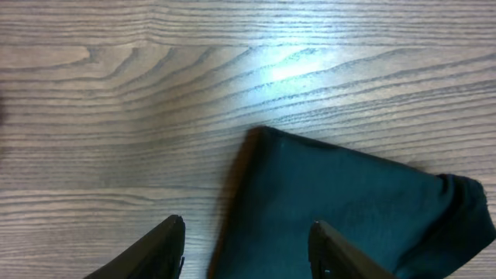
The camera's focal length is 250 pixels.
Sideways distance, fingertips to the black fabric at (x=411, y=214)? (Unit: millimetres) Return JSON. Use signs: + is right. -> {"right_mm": 161}
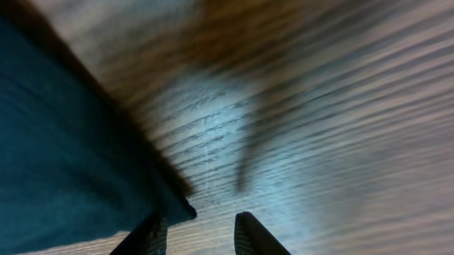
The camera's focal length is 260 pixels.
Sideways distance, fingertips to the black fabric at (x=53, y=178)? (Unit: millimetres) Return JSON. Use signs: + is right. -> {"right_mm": -57}
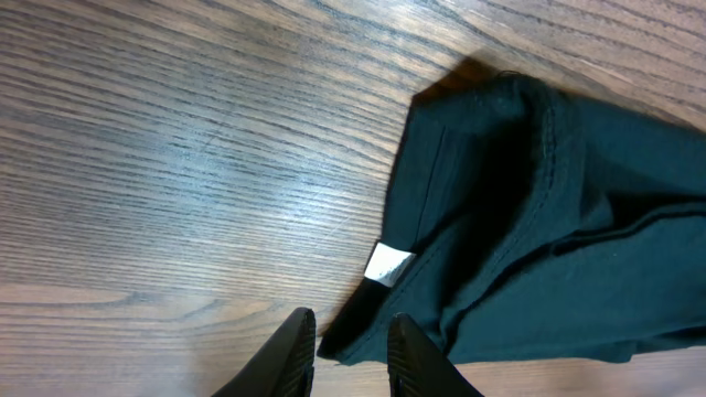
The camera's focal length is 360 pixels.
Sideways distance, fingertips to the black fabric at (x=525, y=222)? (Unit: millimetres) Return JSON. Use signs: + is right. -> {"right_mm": 74}
